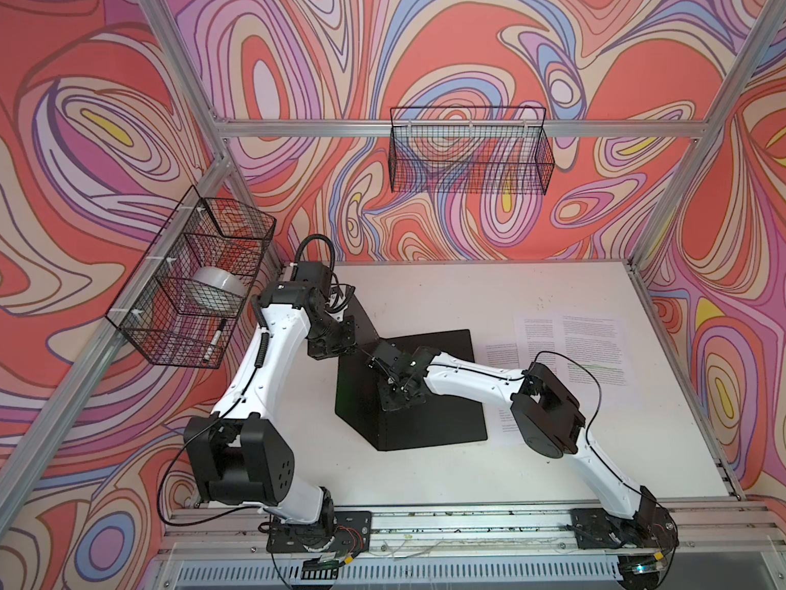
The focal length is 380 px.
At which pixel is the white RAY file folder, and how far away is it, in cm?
(462, 418), 90.1 cm
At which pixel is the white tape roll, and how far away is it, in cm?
(221, 278), 75.2 cm
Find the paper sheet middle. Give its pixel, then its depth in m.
(540, 339), 1.056 m
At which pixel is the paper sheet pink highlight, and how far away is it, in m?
(502, 354), 1.020 m
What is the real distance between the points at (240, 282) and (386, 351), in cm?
32.7
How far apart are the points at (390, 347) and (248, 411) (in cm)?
34.8
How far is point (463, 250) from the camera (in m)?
1.261
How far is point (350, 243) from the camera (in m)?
1.222
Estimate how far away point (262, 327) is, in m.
0.524
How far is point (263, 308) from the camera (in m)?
0.547
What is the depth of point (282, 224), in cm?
115.6
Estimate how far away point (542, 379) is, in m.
0.573
